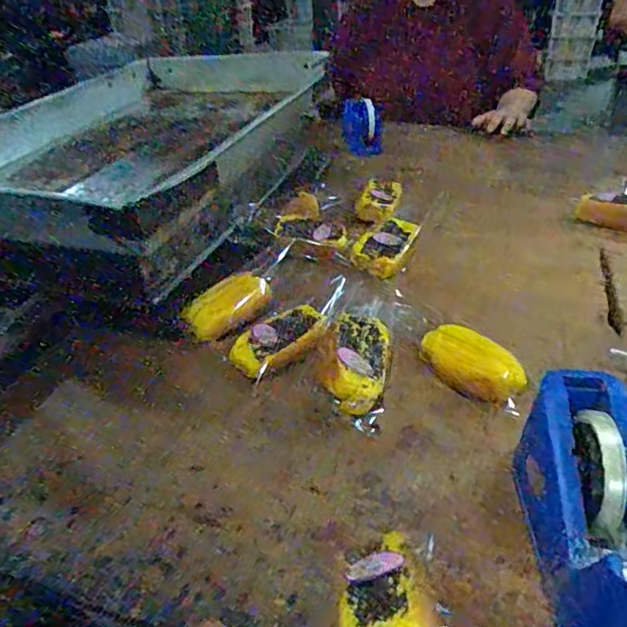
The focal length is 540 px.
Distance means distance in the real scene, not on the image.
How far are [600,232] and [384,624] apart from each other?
2.372ft

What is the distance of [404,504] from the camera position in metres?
0.472

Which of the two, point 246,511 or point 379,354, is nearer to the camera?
point 246,511

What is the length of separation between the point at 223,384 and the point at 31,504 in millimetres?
210

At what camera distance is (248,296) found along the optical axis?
2.315ft

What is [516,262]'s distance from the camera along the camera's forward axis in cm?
83.0

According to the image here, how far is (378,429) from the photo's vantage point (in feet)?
1.791

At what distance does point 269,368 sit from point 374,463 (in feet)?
0.528

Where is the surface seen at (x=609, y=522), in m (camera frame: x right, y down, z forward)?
(0.203, 0.143, 0.372)

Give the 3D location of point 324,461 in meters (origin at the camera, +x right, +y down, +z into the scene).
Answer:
(0.010, 0.142, 0.519)

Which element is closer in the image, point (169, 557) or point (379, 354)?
point (169, 557)

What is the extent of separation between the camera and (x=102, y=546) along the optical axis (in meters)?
0.469

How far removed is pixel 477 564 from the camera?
428mm

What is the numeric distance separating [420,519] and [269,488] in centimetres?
13.7

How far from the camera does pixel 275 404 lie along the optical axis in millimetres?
577

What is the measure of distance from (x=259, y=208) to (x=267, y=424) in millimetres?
386

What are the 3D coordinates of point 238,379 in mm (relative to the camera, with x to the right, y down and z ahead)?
(-82, 72, 596)

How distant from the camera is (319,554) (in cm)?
44.3

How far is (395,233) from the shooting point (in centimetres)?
81.6

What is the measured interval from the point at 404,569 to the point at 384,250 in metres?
0.495

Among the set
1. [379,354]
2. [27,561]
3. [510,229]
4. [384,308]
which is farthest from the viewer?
[510,229]

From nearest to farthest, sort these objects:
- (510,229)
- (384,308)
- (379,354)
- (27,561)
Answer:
(27,561) < (379,354) < (384,308) < (510,229)

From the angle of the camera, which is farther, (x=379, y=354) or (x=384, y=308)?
(x=384, y=308)
